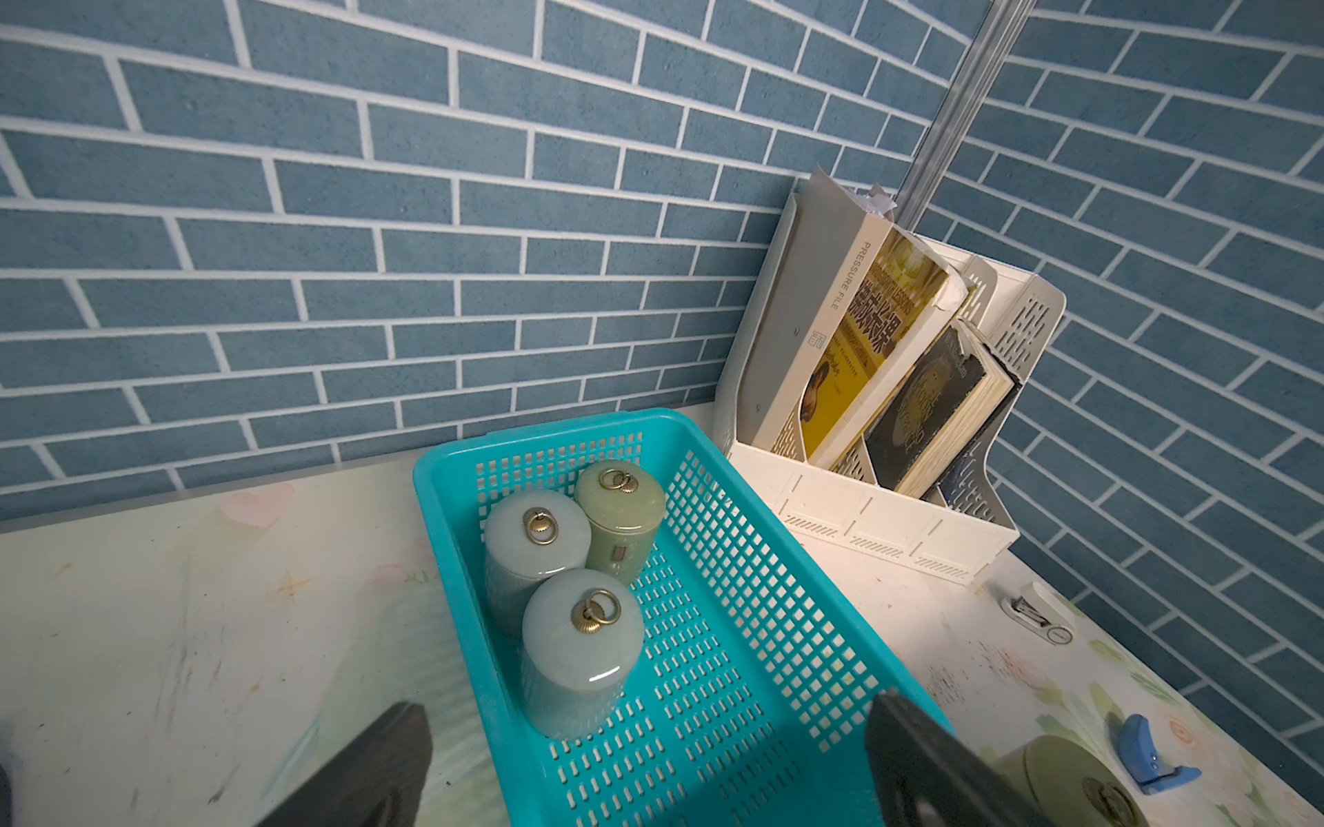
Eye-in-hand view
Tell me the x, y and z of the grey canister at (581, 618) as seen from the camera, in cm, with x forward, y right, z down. (29.9, -4.2, 10.6)
